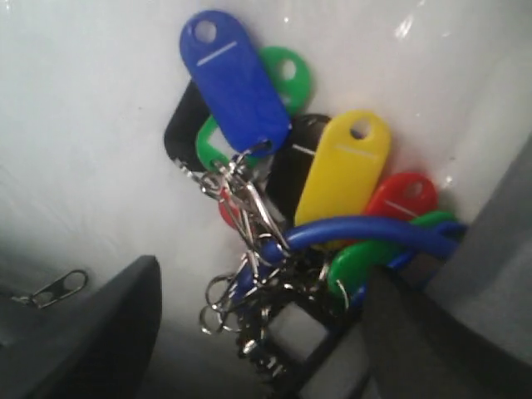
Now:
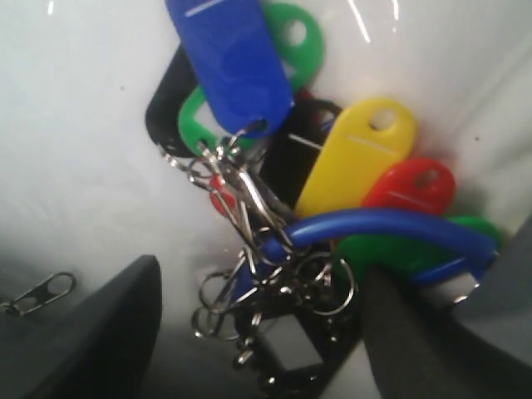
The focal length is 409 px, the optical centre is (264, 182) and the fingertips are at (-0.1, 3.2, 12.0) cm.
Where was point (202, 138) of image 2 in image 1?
[215, 159]
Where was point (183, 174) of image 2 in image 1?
[196, 185]
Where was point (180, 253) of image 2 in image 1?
[190, 258]
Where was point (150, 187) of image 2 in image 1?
[167, 197]
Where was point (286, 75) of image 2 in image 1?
[282, 103]
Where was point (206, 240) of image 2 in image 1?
[214, 247]
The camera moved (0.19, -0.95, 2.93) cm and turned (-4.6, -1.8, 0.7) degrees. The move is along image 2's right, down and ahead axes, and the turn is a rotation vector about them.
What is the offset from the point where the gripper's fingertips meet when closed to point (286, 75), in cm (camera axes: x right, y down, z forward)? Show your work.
Match in image 1: (282, 103)
Lens distortion: small
Corrected for the turn = (282, 103) rotated by (4.6, 1.8, -0.7) degrees = (294, 68)
Disparity in x = 294 − 286 = 8 px, too small to triangulate
Estimated depth ≈ 10.8 cm
Right of the camera = (x − centre x) × depth / focal length = (286 − 264) × 10.8 / 409 = 0.6 cm
Down from the camera = (y − centre y) × depth / focal length = (75 − 182) × 10.8 / 409 = -2.8 cm
From the fingertips = (right, down, depth) − fingertips = (0.6, -2.8, 10.8) − (-0.1, 3.2, 12.0) = (0.7, -6.0, -1.2) cm
Is that point where the fingertips would close? no
